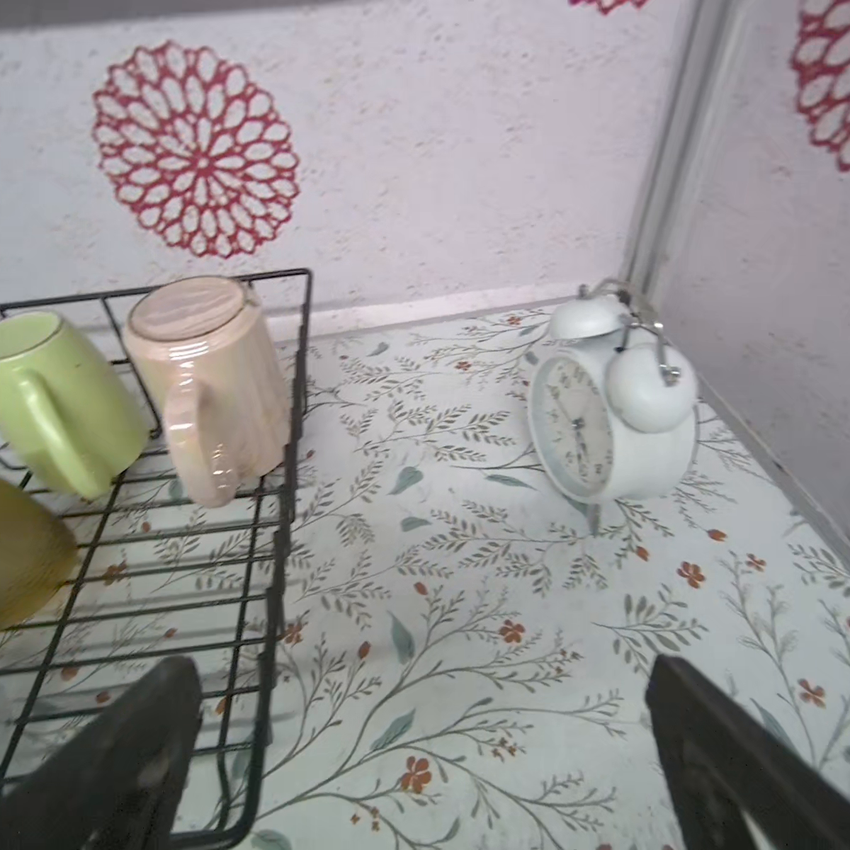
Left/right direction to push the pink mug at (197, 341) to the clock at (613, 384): right.
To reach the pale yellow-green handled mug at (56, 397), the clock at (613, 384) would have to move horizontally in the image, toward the left.
